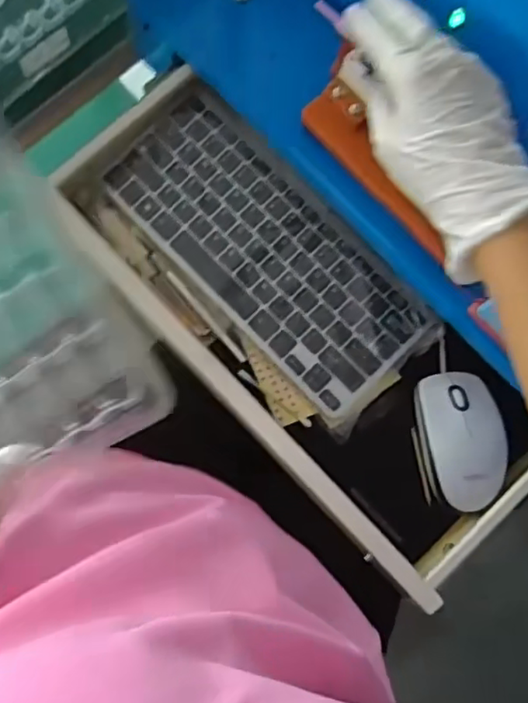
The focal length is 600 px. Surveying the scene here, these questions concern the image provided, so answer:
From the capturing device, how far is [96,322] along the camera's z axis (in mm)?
362

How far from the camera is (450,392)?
472 millimetres

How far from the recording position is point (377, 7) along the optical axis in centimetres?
38.5

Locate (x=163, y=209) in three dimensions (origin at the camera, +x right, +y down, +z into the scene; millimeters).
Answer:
(-84, -117, 502)

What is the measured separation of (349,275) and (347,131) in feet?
0.36

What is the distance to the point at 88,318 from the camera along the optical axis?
0.36 m

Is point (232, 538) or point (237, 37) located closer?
point (232, 538)

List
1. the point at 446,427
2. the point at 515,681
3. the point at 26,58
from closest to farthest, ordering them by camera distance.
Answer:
the point at 446,427, the point at 26,58, the point at 515,681

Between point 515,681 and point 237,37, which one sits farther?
point 515,681

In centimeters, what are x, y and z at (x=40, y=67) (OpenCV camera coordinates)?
(-19.8, -25.1, 53.7)

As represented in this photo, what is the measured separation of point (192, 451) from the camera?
1.633 ft

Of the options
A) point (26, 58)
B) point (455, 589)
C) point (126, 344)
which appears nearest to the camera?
point (126, 344)

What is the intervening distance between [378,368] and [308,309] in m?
0.07

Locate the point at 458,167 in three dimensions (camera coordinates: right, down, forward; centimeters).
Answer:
(10.4, -9.9, 33.6)

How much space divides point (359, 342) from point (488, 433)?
11.8 cm

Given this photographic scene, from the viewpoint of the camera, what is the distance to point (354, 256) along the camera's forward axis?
49.5cm

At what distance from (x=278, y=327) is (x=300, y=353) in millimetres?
27

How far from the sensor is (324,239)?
498 mm

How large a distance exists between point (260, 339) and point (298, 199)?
0.393ft

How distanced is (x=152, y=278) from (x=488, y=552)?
552 mm

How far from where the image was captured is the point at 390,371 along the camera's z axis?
1.598 ft

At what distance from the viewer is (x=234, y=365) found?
48.5cm

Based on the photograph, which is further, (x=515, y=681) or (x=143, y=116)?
(x=515, y=681)
